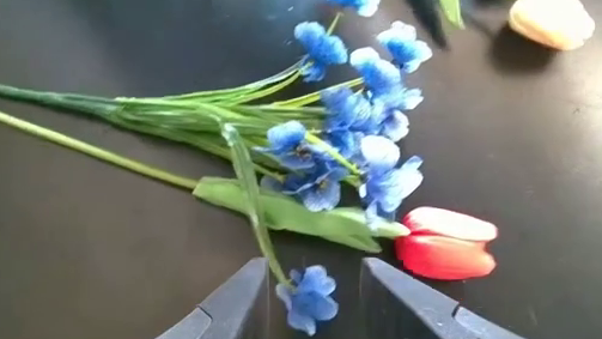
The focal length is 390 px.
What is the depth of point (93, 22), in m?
0.26
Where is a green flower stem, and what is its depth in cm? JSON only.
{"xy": [28, 127], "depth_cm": 22.9}
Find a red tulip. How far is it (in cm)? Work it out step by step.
Position in the image: (442, 253)
Edges: (399, 237), (486, 251)
Apparent span = √((486 − 399)² + (251 − 237)²) = 88 px
Actual span ≈ 4.0 cm
Depth = focal length × actual span ÷ apparent span = 390 × 4.0 ÷ 88 = 17.7 cm
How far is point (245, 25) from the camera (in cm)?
25.6
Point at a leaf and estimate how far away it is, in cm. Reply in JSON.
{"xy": [339, 225], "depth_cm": 18.7}
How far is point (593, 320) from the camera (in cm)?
20.0
